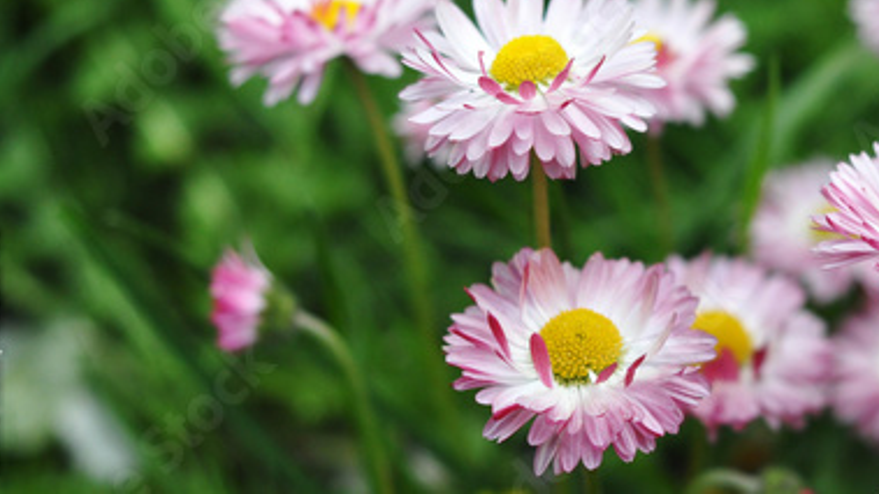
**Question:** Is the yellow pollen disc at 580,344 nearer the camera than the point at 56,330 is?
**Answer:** yep

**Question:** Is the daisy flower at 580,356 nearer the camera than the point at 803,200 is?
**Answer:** yep

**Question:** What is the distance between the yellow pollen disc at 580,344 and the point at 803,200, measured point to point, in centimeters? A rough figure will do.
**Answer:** The segment joining the yellow pollen disc at 580,344 and the point at 803,200 has a length of 14 cm.

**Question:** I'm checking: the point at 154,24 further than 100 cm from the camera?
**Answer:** nope

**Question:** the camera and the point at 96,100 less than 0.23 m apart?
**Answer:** nope

